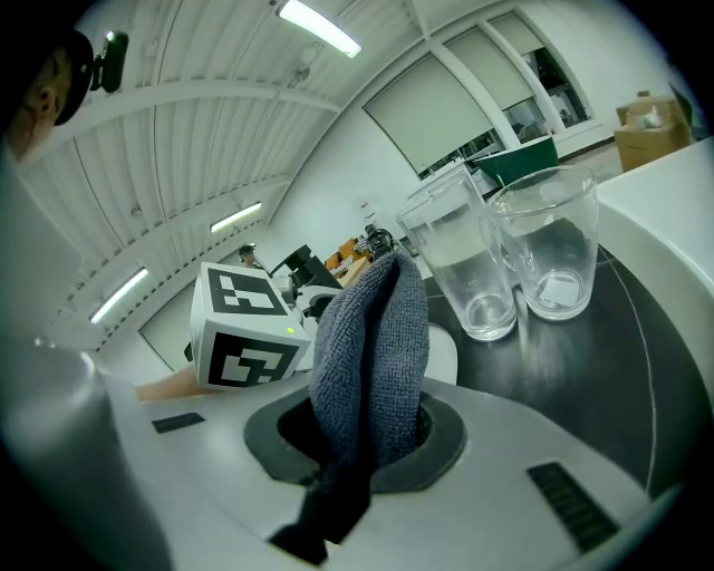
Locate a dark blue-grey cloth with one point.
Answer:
[373, 335]

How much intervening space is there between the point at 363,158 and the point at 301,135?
1.263 m

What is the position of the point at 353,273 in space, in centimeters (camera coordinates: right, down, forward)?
(-6.8, -14.0, 214.0)

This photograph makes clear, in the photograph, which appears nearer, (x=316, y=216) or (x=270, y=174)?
(x=270, y=174)

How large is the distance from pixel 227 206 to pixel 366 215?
9.140 ft

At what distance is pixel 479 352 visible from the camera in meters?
0.132

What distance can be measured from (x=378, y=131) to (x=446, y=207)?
3540mm

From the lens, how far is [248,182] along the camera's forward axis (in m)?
2.617

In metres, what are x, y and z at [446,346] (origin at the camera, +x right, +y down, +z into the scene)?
(0.100, 0.070, 0.172)

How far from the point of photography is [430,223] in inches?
3.78

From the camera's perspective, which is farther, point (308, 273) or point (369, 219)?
point (369, 219)

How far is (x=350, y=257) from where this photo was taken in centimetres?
355.5

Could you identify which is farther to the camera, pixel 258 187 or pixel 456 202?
pixel 258 187

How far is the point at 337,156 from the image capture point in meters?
2.895

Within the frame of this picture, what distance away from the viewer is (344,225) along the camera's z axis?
3.780m

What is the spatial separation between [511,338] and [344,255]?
3884 millimetres

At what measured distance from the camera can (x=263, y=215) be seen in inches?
170.99

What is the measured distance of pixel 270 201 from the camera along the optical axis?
3929 mm
